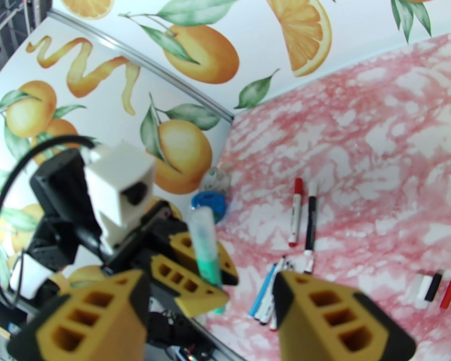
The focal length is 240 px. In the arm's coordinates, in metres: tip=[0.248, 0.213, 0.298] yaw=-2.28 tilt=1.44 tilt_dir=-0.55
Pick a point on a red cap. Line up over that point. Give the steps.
Red cap: at (298, 183)
Going straight down, the gripper lands at: (381, 308)
Gap right in the image: about -0.061 m
Gap up in the image: about 0.300 m
Image right, in the arm's axes = (cos(yaw), sin(yaw)) = (cos(-2.28), sin(-2.28)) = (-0.651, -0.759)
Image up, in the arm's axes = (-sin(yaw), cos(yaw)) = (0.759, -0.651)
Move = gap right * image right + gap up * image up = -0.061 * (-0.651, -0.759) + 0.300 * (0.759, -0.651) = (0.267, -0.149) m
Target = tip + move = (0.248, 0.213) + (0.267, -0.149) = (0.515, 0.064) m
Distance to move = sqrt(0.267^2 + (-0.149)^2) = 0.306 m
Lined up already (within 0.02 m)? 0.306 >= 0.02, so no
